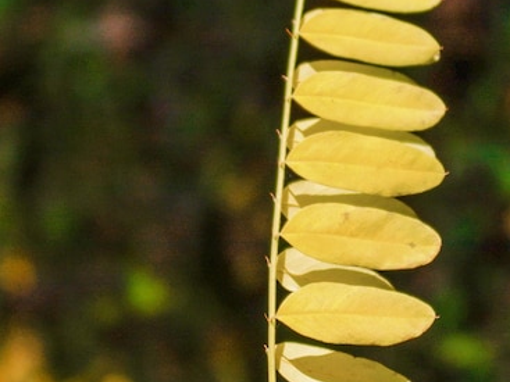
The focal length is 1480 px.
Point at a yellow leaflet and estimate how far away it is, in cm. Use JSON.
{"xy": [355, 314], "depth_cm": 33.5}
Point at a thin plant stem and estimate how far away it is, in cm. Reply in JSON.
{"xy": [278, 203], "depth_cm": 33.7}
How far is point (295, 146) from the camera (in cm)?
34.7
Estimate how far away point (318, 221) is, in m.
0.341
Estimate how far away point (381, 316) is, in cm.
33.3
